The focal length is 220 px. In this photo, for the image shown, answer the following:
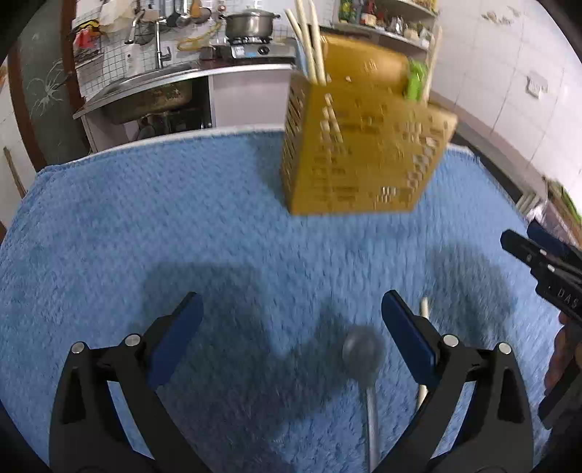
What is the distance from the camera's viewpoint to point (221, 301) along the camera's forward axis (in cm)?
15.7

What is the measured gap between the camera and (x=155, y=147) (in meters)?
0.28

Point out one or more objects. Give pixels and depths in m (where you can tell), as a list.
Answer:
- blue towel (181,226): 0.197 m
- sink counter (145,84): 0.598 m
- green utensil (417,80): 0.175 m
- pot (251,24)
- single chopstick (423,309): 0.162 m
- metal spoon (361,351): 0.142 m

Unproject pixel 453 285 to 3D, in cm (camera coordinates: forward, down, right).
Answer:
(18.3, 5.5, 16.8)

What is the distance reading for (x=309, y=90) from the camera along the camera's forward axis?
0.419 ft

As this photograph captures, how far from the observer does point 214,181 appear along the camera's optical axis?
24.1 cm

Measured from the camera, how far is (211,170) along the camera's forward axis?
9.97 inches

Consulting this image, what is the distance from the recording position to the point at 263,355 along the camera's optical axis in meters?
0.14

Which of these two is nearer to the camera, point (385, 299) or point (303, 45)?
point (385, 299)

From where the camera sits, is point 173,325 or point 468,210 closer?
point 173,325

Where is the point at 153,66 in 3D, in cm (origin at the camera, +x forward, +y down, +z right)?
(84.7, -96.5, -79.7)

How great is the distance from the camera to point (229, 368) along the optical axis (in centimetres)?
12.7

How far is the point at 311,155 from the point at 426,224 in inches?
6.59

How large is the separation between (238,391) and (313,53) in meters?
0.26

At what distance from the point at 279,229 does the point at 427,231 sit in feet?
0.56

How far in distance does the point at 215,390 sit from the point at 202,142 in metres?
0.30

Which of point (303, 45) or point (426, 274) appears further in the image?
point (426, 274)

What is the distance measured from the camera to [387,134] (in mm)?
160
